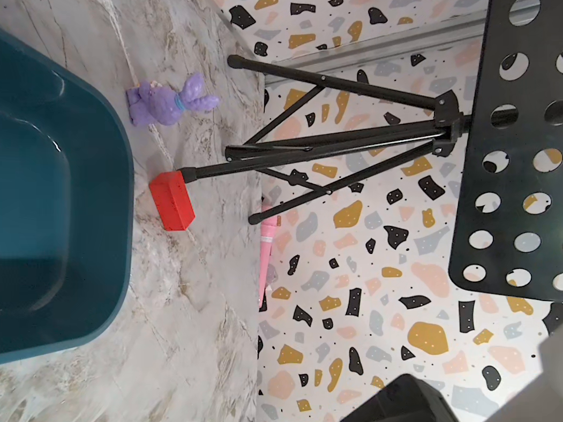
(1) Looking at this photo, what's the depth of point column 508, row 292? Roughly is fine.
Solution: 18 inches.
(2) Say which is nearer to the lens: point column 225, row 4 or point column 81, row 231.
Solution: Point column 81, row 231.
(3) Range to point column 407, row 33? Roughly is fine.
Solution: 28 inches.
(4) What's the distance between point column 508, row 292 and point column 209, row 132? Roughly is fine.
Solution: 16 inches.
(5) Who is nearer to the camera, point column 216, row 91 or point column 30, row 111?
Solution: Point column 30, row 111.
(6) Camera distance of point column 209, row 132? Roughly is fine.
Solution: 20 inches.
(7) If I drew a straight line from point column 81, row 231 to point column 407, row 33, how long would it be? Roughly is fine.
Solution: 26 inches.
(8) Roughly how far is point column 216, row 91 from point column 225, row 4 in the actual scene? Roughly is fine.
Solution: 6 inches.
